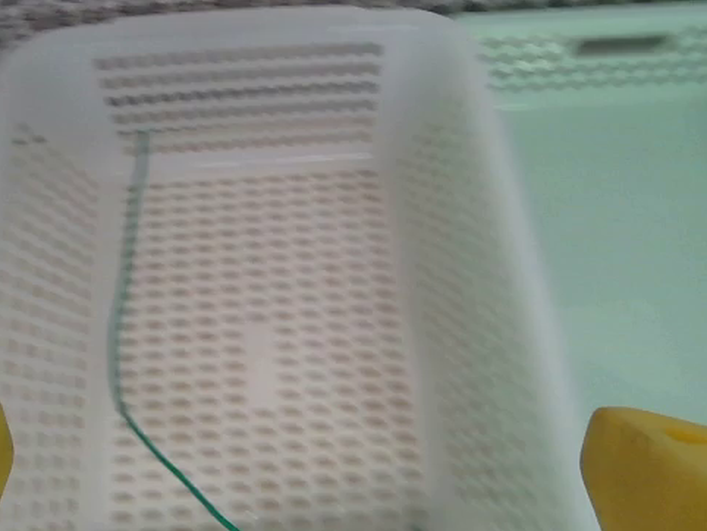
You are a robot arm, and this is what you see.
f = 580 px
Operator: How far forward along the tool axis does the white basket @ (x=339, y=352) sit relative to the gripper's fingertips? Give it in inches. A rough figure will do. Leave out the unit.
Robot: 8
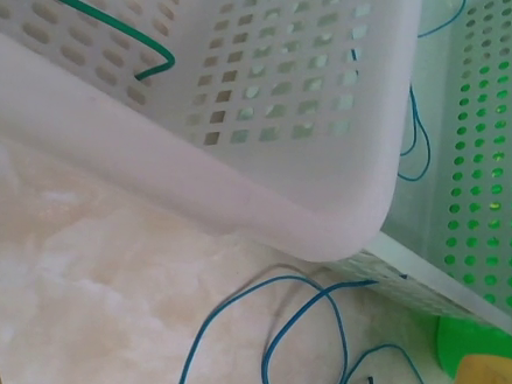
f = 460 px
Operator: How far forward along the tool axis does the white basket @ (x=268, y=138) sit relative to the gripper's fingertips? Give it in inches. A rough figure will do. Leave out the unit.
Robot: 4
